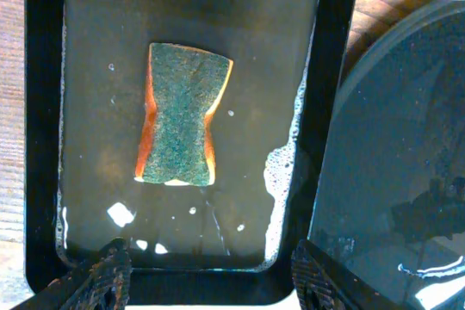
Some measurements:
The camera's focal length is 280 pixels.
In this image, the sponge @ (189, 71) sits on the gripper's left.
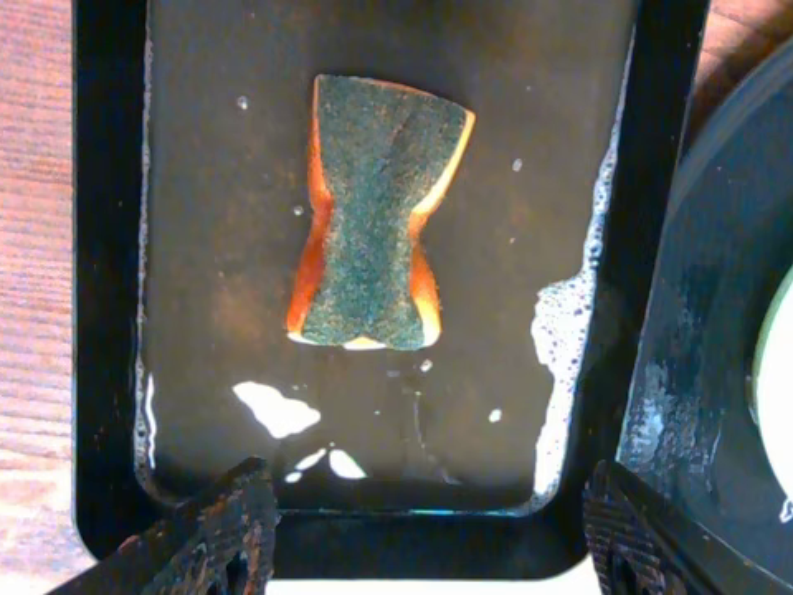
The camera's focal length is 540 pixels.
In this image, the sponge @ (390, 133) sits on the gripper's left.
